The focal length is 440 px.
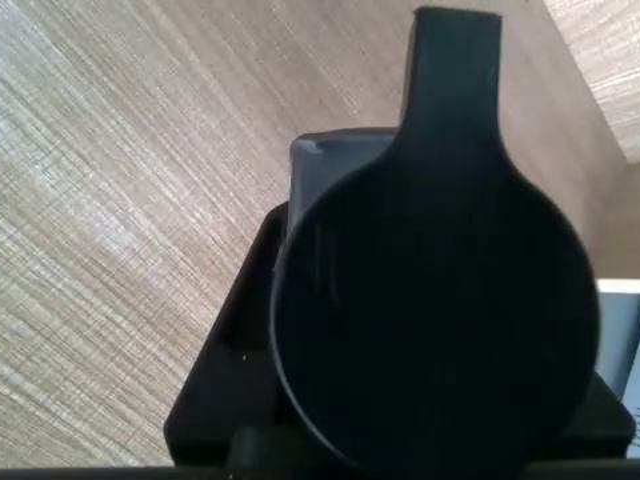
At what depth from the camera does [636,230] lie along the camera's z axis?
32.3 cm

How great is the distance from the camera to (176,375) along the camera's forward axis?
0.18 m

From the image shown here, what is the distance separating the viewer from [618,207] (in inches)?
13.74

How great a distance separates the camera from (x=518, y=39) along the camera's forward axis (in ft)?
1.01

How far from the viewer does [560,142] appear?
13.05 inches

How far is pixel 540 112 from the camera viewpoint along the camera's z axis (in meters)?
0.32

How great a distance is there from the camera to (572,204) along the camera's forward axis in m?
0.34
